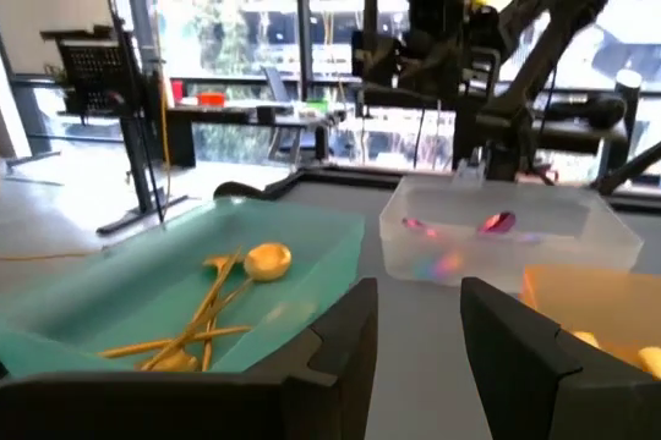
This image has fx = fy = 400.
### how far is the teal tray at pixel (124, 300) in front of gripper along the direction its pointing
Give it in metres. Tell me briefly.
About 0.213 m, forward only.

### Which horizontal and vertical shift centers the end effector on the teal tray? Give it in metres. Answer in a sentence.
The move is 0.244 m to the left and 0.131 m down.

